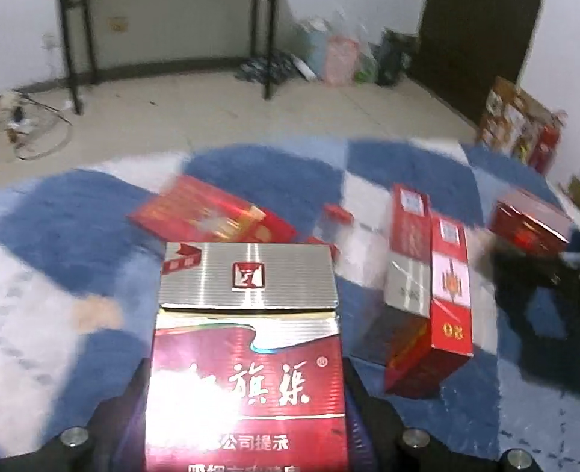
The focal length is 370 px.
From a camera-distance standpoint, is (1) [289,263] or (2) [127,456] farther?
(1) [289,263]

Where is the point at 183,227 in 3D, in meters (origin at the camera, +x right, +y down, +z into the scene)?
(-0.062, -0.006, 0.212)

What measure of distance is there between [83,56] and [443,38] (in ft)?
6.007

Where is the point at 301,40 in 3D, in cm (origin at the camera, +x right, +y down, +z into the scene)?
(8.5, -99.3, 172.3)

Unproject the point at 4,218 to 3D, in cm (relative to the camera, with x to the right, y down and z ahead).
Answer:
(-22.0, -2.0, 23.1)

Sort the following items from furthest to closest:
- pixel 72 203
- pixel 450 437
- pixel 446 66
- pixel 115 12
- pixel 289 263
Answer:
pixel 446 66
pixel 115 12
pixel 72 203
pixel 450 437
pixel 289 263

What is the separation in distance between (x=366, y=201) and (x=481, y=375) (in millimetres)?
153

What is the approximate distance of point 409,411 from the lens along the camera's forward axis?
18.3cm

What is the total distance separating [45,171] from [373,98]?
4.846ft

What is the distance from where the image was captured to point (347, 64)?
1.728 metres

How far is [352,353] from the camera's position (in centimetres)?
19.9

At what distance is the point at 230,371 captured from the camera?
9.7 cm

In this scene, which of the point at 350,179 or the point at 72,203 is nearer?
the point at 72,203

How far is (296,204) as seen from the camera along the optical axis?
0.273 m

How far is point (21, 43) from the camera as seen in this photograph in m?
1.316

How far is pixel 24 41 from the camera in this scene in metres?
1.319

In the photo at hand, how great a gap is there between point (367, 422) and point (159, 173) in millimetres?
253

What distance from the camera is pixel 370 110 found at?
1.631 metres

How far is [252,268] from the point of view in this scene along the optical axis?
4.66 inches

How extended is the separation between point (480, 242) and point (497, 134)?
113.3cm

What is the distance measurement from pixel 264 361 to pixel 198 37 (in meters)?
1.929

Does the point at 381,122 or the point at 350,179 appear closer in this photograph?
the point at 350,179

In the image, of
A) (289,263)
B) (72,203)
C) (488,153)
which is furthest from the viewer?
(488,153)
